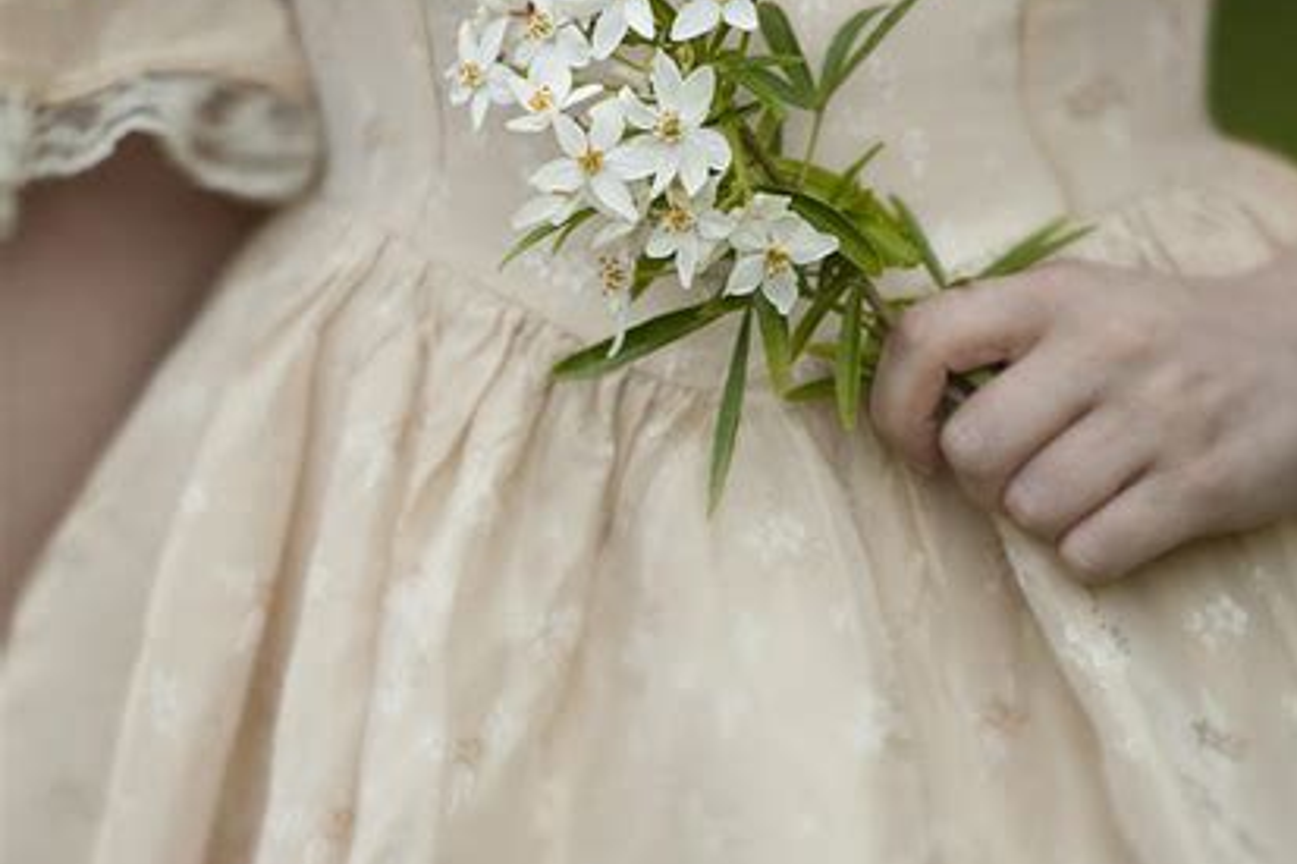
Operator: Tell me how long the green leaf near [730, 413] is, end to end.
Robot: 2.1 in.
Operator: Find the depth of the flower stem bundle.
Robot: 43.3 in.
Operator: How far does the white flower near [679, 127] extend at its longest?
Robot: 1.4 in.
